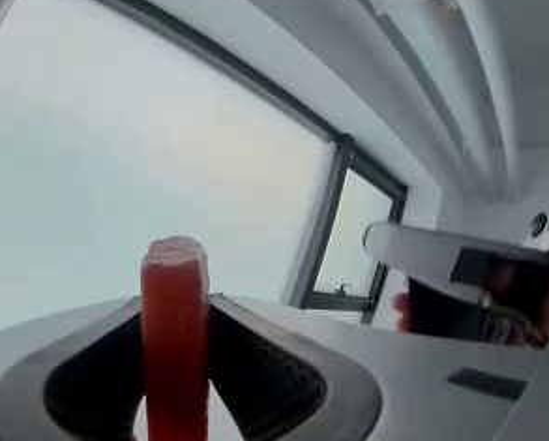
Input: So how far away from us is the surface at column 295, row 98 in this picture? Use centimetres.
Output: 119.8 centimetres or so.
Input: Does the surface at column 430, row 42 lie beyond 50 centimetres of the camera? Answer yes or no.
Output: Yes.
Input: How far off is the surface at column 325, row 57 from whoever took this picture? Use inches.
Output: The surface at column 325, row 57 sits about 35.1 inches away.
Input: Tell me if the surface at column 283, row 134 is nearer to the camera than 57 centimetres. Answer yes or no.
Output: No.
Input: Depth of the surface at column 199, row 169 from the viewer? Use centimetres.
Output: Roughly 102.3 centimetres.
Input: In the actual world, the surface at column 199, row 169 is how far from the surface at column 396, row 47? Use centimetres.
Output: Somewhere around 92.6 centimetres.
